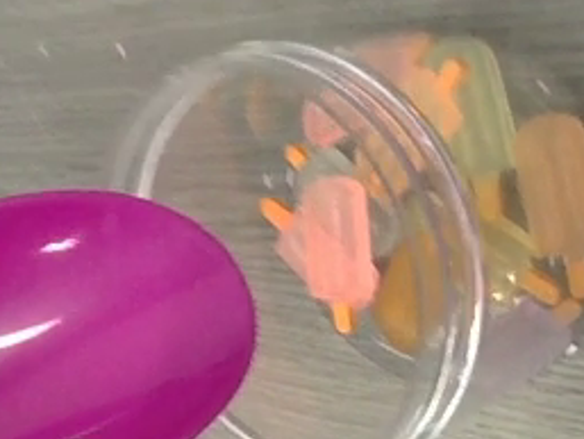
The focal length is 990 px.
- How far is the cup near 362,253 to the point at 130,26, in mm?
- It comes to 96 millimeters.
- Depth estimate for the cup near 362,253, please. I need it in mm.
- Depth: 230 millimeters.
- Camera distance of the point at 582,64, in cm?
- Looks like 20.2 centimeters.
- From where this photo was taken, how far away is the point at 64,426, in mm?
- I'd estimate 166 millimeters.
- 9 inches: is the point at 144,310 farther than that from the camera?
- No
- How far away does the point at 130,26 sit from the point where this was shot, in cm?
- Roughly 27.4 centimeters.
